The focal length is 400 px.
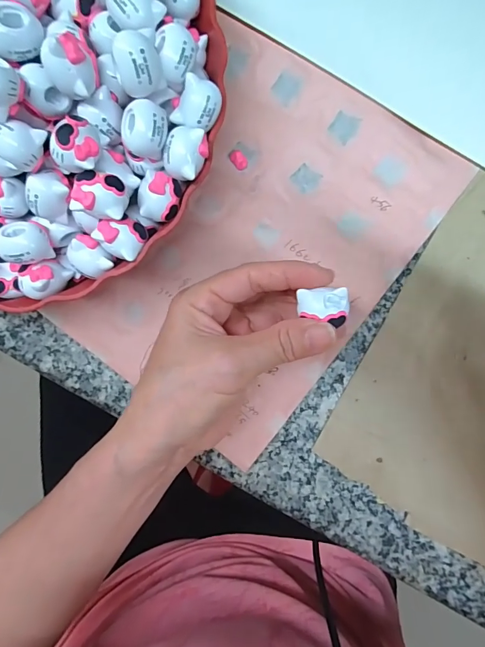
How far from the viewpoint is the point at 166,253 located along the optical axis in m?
0.27

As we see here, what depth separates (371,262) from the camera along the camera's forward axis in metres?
0.26

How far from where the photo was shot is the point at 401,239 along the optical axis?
26.0 cm

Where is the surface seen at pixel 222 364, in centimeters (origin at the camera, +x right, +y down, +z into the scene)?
(-0.9, 1.9, 19.0)

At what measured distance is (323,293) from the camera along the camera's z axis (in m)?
0.20

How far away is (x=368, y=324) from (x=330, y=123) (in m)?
0.13

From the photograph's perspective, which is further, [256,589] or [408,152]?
[256,589]

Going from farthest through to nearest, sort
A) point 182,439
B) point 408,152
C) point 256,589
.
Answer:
point 256,589 → point 408,152 → point 182,439

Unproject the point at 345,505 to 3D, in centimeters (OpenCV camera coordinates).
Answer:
(6.8, 12.0, 26.5)

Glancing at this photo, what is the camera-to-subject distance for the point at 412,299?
262 millimetres

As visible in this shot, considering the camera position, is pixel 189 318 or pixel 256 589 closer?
pixel 189 318

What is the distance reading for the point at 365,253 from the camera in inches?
10.33

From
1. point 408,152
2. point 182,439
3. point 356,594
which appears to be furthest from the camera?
point 356,594

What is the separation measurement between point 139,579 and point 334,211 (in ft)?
1.24

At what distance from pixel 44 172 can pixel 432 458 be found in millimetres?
283

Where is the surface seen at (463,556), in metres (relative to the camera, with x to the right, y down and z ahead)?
(0.144, 0.152, 0.262)

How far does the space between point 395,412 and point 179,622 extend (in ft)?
0.78

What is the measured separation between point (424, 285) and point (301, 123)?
0.435 feet

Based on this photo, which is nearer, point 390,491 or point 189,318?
point 189,318

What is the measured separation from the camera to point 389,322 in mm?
263

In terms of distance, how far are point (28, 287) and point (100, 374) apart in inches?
3.04

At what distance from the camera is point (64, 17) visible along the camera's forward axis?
19.4 centimetres

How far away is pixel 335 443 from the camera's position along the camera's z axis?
264mm
